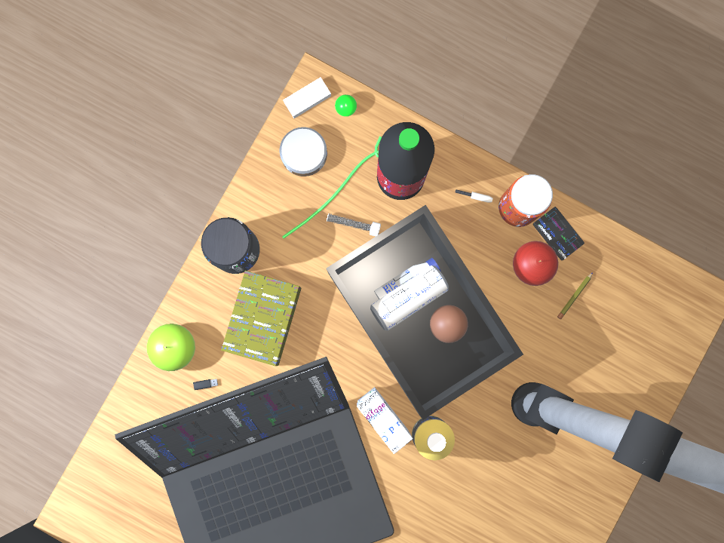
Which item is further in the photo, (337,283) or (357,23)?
(357,23)

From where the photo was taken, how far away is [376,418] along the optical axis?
4.920 feet

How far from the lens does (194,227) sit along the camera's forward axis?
2489 mm

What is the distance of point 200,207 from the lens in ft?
8.180

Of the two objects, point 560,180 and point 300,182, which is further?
point 560,180

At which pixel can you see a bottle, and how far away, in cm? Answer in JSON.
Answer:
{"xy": [404, 160], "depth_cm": 144.2}

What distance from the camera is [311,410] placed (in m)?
1.620

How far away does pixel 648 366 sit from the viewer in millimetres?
1683

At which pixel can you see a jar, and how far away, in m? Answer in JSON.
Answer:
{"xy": [526, 200], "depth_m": 1.560}

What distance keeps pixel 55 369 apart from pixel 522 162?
1347 mm

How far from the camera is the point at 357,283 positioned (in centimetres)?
169.3

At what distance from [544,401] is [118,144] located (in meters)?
1.489

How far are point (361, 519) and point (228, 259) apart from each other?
0.514 meters

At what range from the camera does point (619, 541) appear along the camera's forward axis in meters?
2.421

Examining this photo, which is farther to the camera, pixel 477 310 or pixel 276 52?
pixel 276 52

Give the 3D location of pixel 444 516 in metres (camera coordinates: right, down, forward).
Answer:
(0.146, 0.435, 1.662)

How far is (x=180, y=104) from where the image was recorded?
2.516 metres

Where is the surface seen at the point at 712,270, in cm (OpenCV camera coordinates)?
(92.5, -0.3, 247.8)

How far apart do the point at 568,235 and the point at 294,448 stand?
2.043 ft
